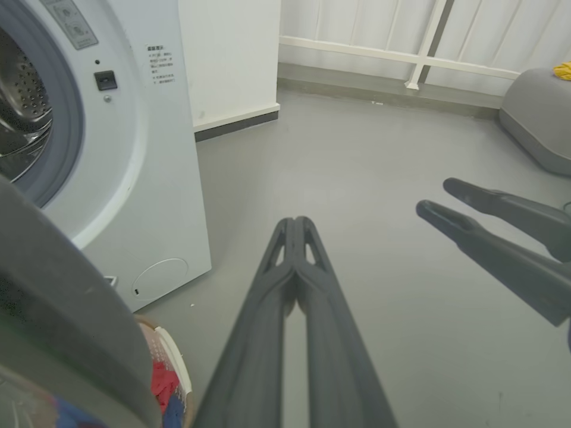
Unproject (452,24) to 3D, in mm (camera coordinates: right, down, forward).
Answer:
(811, -928, 1303)

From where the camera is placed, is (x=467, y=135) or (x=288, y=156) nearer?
(x=288, y=156)

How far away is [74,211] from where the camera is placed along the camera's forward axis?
0.445 m

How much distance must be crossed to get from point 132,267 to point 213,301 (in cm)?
19.2

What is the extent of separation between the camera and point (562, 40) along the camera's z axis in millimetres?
1222

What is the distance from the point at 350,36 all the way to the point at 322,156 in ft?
2.742

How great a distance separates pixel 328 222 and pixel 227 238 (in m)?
0.301

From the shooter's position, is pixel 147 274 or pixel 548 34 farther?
pixel 548 34

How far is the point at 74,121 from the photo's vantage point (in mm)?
379

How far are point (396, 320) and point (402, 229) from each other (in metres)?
0.319

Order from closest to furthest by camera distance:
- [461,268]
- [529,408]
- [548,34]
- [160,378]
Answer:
1. [160,378]
2. [529,408]
3. [461,268]
4. [548,34]

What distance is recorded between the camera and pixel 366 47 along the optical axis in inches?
59.64

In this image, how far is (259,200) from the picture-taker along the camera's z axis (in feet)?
3.068

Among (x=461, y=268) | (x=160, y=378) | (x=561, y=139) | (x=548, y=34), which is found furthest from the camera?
(x=548, y=34)

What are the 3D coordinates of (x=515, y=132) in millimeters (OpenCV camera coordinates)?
(1073, -379, 1247)

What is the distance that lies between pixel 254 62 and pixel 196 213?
0.812 metres

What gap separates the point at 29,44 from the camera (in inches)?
12.10

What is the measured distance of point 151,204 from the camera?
0.508 m

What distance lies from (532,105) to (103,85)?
1.548m

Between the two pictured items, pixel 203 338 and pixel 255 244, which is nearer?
pixel 203 338

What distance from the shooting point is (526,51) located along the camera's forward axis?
1.299 meters

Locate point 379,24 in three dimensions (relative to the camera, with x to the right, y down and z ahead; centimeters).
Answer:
(47.6, -97.3, 141.4)

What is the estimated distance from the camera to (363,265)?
30.92 inches
